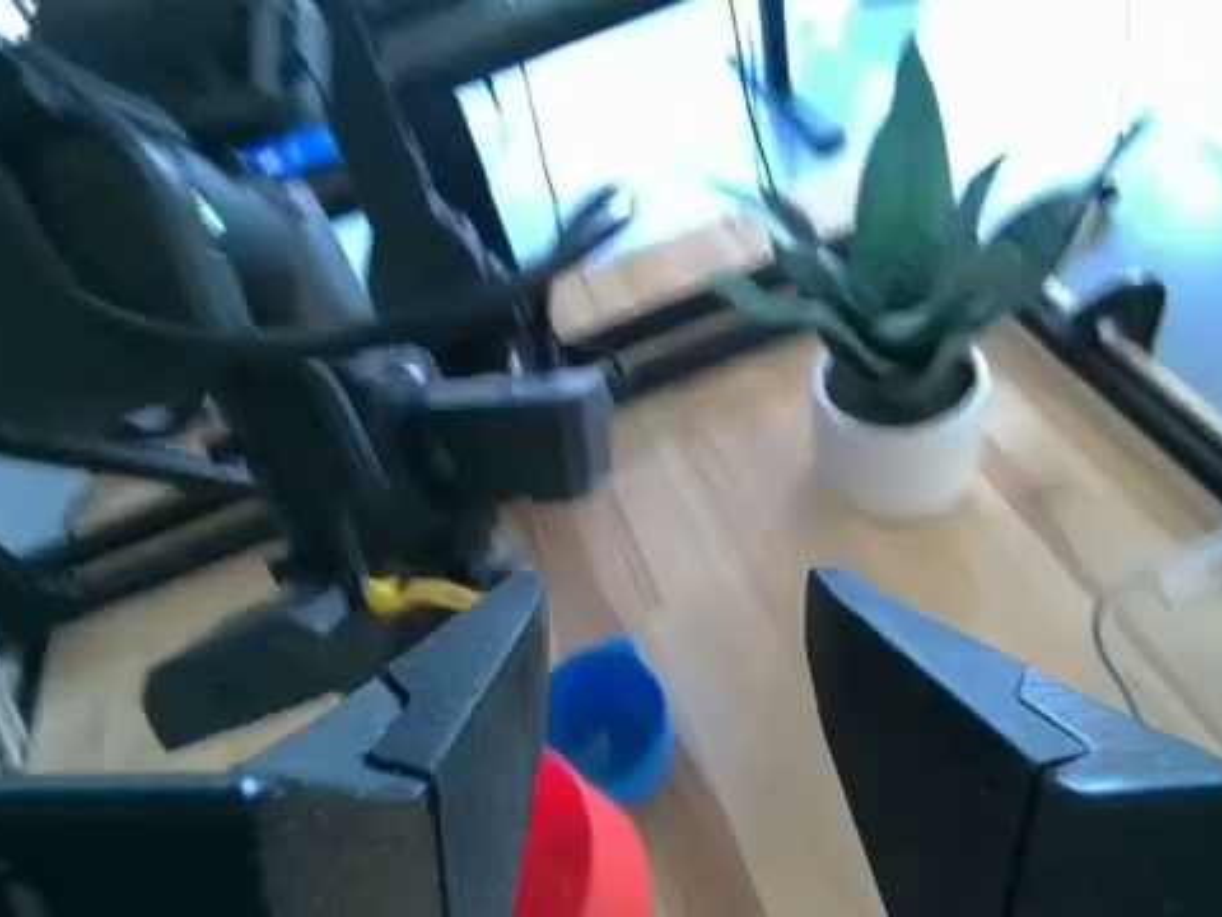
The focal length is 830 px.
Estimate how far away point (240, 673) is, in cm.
18.6
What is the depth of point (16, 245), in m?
0.161
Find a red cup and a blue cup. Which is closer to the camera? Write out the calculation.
Red cup: at (584, 869), depth ≈ 24.1 cm
Blue cup: at (607, 699), depth ≈ 45.2 cm
Comparison: 24.1 < 45.2
Closer to the camera: red cup
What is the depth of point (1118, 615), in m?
0.428
